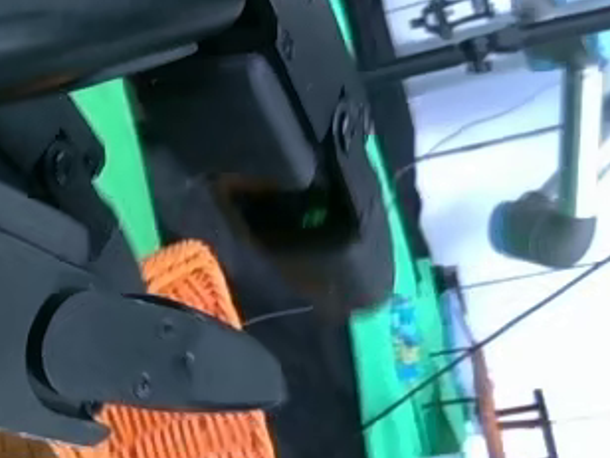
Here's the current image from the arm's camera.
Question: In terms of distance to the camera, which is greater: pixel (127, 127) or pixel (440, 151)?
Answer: Of the two, pixel (127, 127) and pixel (440, 151), the farther is pixel (440, 151).

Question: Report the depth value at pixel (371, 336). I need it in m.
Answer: The range from the camera to pixel (371, 336) is 0.92m.

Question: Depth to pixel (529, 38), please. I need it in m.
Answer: The distance from the camera to pixel (529, 38) is 0.82m.

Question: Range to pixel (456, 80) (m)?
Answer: From the lens, pixel (456, 80) is about 1.83m away.

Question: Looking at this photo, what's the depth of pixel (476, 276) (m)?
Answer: From where the picture was taken, pixel (476, 276) is about 2.05m away.

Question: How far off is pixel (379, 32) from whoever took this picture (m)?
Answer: Pixel (379, 32) appears at a camera distance of 1.28m.

